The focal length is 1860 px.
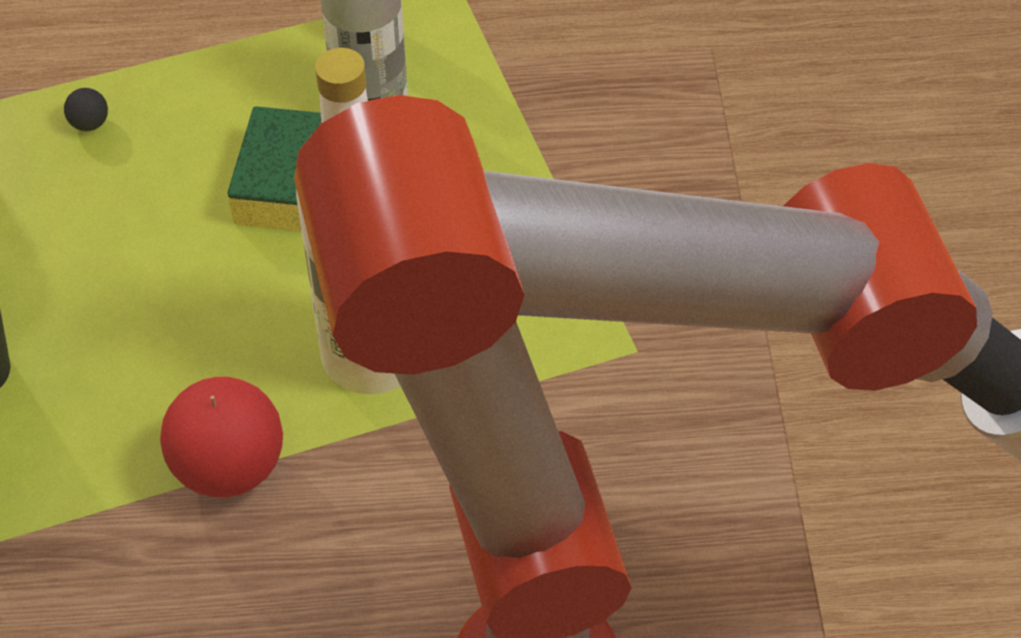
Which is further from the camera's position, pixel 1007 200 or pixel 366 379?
pixel 1007 200

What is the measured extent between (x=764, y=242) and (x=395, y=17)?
1.915 ft

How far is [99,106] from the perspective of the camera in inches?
58.54

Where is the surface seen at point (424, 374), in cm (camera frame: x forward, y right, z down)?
(85.5, -3.9, 2.6)

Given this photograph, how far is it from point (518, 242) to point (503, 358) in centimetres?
7.5

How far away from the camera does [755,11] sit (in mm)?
2869

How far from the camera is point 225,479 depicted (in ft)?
4.115

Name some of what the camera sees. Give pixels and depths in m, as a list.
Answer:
- ball [85,109]: 1.481 m

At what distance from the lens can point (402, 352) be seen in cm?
80.7

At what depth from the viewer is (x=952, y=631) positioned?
223.8 cm

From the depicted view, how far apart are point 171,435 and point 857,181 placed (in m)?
0.516

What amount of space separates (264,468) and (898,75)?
175.8 cm

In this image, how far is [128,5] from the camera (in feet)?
9.465

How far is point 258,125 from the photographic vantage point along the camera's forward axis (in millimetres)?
1459

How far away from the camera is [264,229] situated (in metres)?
1.446

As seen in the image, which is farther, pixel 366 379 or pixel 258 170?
pixel 258 170

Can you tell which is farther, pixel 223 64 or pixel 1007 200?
pixel 1007 200

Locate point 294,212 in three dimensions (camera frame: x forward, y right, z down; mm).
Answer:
(1424, -165, -82)
